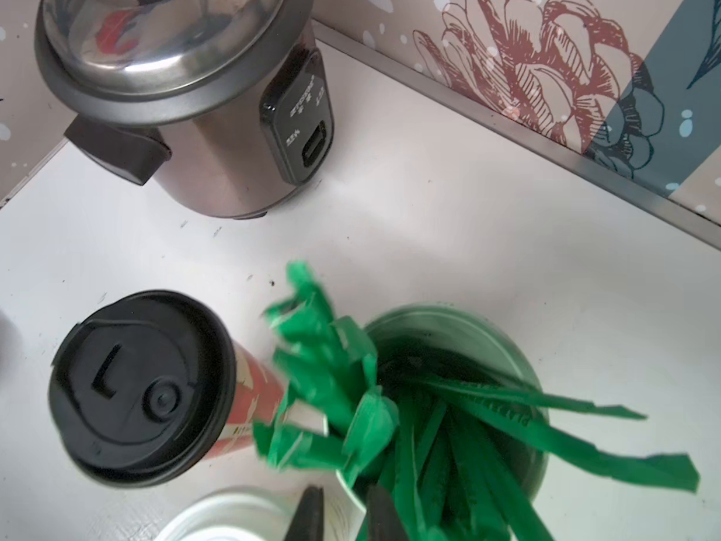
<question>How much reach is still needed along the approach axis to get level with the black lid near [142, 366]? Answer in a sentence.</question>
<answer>In the pointing direction, the distance still to close between the jaws and the black lid near [142, 366] is 3.3 in.</answer>
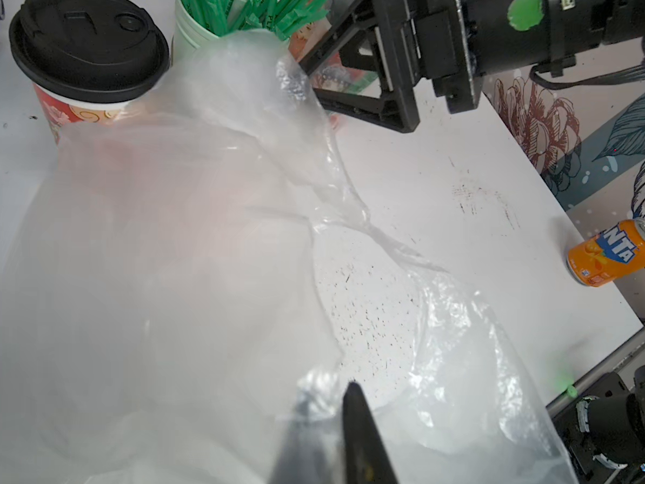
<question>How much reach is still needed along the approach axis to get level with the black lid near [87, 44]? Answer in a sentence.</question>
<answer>In the pointing direction, the distance still to close between the jaws and the black lid near [87, 44] is 6.9 in.</answer>
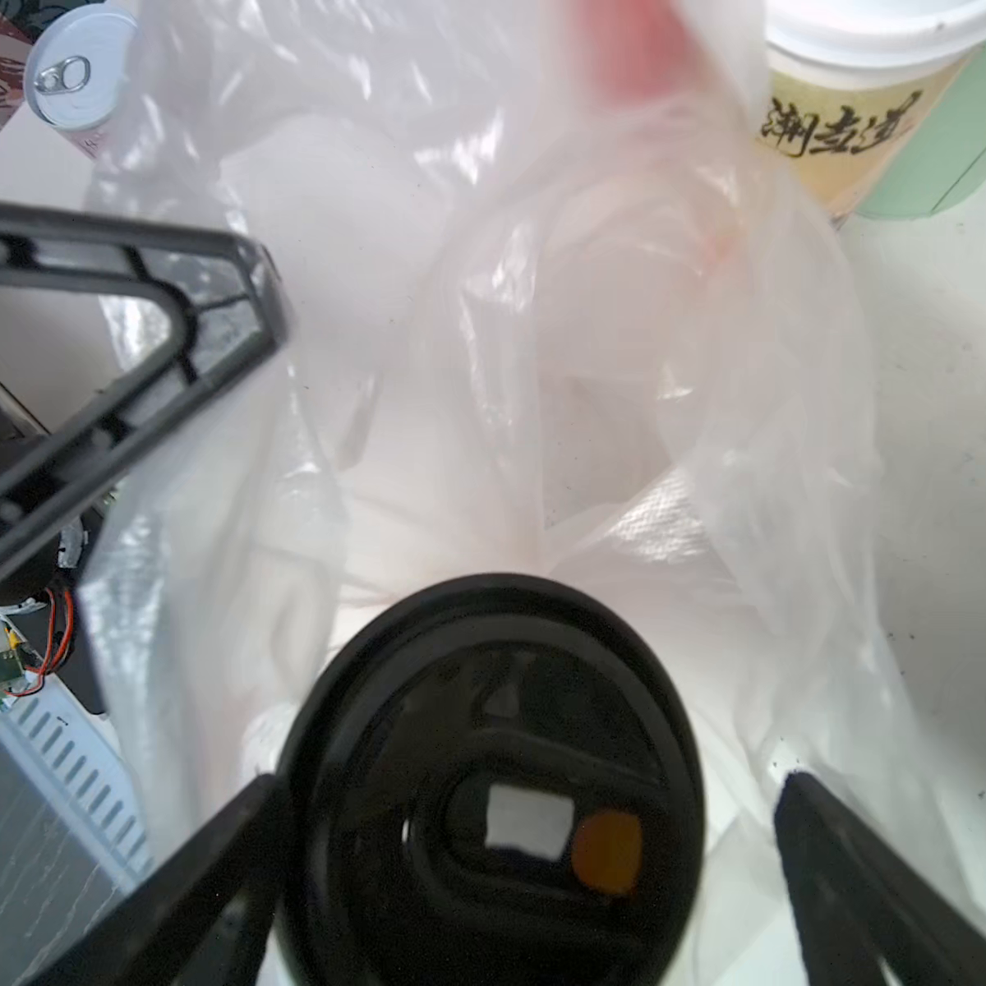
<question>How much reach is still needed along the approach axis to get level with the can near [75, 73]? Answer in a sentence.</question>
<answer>In the pointing direction, the distance still to close between the jaws and the can near [75, 73] is 12.2 in.</answer>
